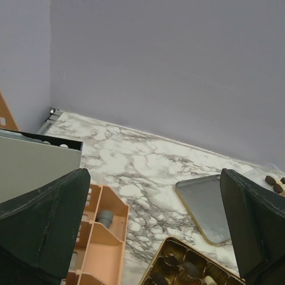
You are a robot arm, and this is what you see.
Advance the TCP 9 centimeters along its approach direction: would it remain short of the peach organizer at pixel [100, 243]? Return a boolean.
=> False
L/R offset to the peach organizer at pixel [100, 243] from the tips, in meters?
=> 0.109 meters to the left
